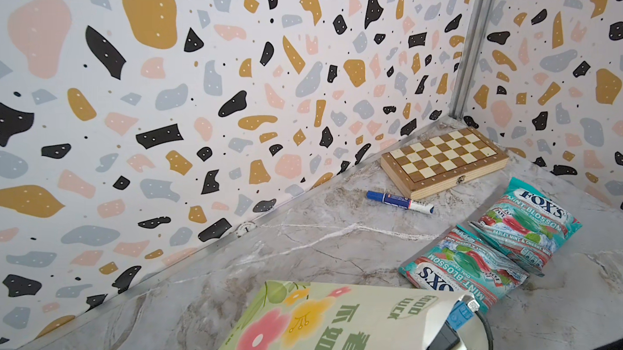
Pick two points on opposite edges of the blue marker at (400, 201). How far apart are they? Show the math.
Actual size ≈ 12.8 cm
Edges: (367, 193), (433, 209)
Size in the image = √((433 − 367)² + (209 − 193)²) = 68 px
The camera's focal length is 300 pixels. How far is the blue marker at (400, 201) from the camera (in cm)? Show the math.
Distance = focal length × actual size ÷ size in the image = 300 × 12.8 ÷ 68 = 56.5 cm
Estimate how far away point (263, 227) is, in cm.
55.3
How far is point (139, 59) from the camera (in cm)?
34.5
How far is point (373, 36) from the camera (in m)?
0.533
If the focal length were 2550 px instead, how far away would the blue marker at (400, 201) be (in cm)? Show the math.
Distance = focal length × actual size ÷ size in the image = 2550 × 12.8 ÷ 68 = 480.0 cm
